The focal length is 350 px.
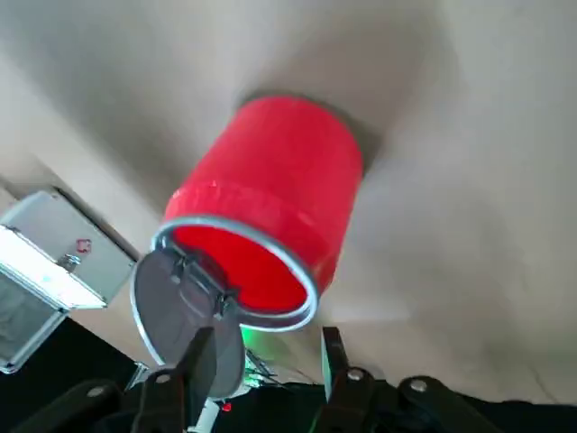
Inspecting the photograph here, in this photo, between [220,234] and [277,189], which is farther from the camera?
[220,234]

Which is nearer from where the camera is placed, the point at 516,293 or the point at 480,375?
the point at 516,293

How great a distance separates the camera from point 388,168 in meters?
0.435

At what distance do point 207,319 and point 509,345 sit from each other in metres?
0.555

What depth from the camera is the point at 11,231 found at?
0.632 m

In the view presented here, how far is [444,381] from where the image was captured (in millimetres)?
771

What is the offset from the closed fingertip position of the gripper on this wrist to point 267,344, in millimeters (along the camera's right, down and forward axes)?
(-51, 279, 768)

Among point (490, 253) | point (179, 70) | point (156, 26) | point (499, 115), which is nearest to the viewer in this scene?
point (499, 115)

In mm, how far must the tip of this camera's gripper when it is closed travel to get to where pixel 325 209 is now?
177

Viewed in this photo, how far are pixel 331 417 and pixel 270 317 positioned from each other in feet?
0.954

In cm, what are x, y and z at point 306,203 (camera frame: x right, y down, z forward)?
(1.5, -1.3, 30.3)

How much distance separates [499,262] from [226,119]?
16.67 inches

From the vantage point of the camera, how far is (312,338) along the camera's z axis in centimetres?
82.3

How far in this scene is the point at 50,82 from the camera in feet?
1.655

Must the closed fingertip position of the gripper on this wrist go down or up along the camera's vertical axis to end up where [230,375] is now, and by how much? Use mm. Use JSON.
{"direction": "down", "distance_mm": 100}

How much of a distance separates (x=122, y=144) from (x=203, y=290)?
328 millimetres

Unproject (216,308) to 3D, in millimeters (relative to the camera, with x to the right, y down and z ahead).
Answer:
(-75, 93, 357)

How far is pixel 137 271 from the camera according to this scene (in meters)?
0.284

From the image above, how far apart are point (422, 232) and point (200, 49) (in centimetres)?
37.1

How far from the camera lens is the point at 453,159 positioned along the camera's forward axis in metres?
0.400

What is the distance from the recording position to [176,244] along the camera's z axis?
1.105 ft

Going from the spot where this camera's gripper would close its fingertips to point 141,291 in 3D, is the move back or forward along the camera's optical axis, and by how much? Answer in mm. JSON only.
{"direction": "forward", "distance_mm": 119}

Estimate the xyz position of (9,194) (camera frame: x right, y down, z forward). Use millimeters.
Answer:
(-630, -53, 779)

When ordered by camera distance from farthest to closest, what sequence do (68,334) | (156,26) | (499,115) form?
(68,334), (156,26), (499,115)

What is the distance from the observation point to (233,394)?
0.337m

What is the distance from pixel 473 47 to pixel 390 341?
1.897 ft

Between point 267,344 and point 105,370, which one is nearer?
point 267,344
